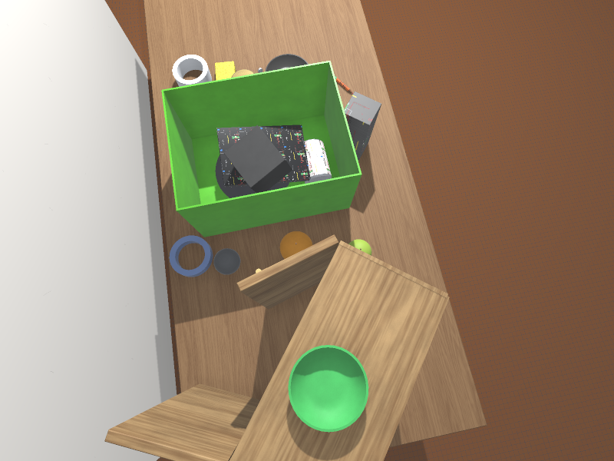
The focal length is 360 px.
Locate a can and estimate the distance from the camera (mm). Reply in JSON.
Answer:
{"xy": [317, 160], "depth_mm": 941}

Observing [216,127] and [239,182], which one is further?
[216,127]

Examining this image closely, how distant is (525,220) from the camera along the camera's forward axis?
165.0 centimetres

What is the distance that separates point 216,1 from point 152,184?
80.3cm

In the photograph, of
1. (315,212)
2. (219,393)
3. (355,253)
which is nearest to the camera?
(355,253)

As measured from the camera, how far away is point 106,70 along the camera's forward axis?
1.345 meters

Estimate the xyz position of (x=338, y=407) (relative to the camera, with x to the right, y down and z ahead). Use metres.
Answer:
(0.041, 0.228, 0.463)

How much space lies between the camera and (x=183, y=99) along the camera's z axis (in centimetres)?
86.9

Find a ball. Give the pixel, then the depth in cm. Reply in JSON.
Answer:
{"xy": [226, 261], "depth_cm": 87.9}

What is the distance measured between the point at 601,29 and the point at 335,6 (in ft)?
5.647

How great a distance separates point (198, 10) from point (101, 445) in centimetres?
128.6

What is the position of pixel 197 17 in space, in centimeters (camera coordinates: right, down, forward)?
(-35.2, -68.6, 115.9)

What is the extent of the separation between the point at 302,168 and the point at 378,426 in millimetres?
628

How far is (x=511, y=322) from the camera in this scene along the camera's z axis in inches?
60.10

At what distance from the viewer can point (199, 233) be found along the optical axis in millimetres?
965

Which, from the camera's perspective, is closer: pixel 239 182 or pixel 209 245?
pixel 239 182

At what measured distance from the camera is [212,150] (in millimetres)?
1029

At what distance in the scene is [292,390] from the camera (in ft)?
1.493

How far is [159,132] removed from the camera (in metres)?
1.046
